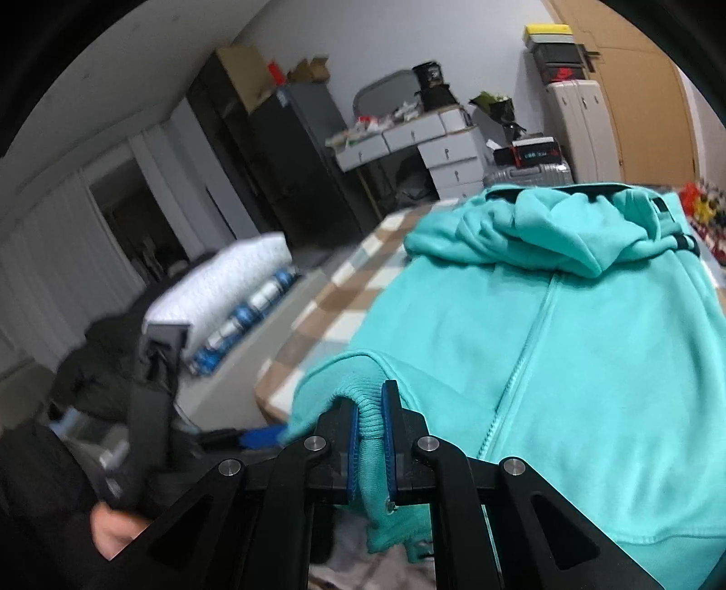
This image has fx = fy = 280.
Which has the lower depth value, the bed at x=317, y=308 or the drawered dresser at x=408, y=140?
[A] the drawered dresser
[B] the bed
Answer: [B]
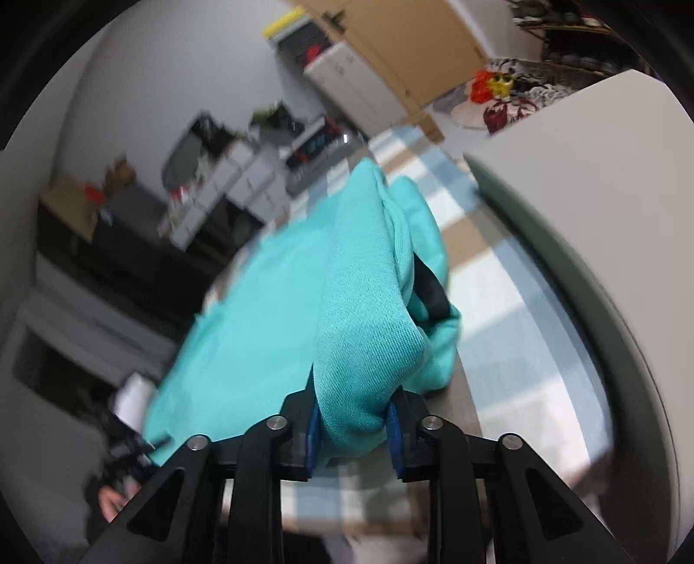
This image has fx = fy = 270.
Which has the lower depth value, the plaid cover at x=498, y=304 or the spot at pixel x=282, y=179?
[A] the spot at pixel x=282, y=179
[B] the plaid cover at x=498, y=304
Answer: [B]
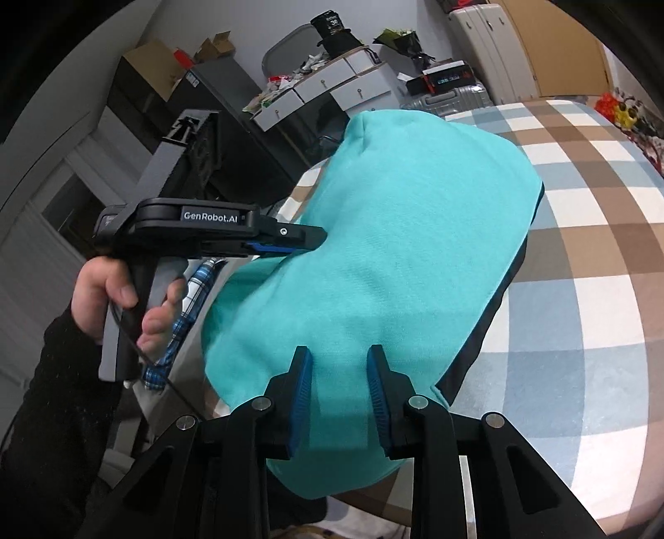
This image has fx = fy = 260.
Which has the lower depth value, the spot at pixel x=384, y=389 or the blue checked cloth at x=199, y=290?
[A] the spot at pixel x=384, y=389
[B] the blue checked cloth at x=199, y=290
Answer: [A]
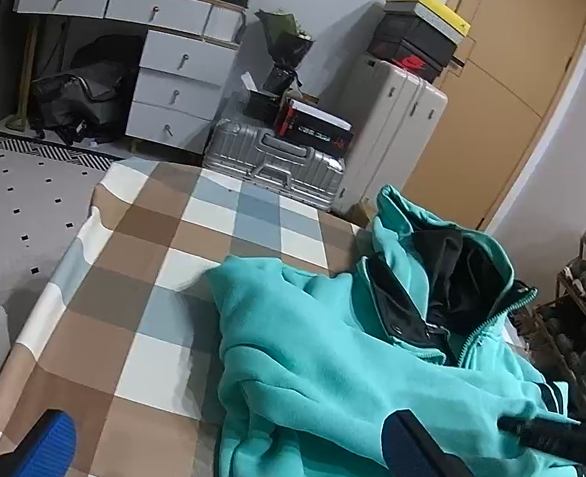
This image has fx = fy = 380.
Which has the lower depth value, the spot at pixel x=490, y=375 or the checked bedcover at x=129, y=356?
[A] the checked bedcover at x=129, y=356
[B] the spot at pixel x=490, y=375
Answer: [A]
